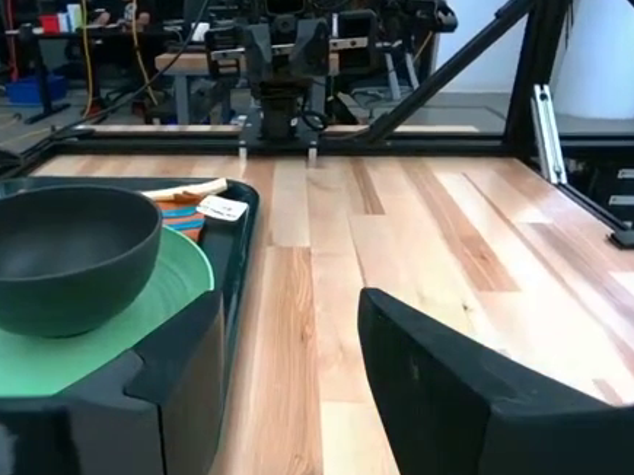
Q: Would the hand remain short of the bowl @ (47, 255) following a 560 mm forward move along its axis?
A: no
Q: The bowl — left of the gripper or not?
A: yes
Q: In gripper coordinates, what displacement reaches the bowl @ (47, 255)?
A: 173 mm left, 91 mm down and 244 mm forward
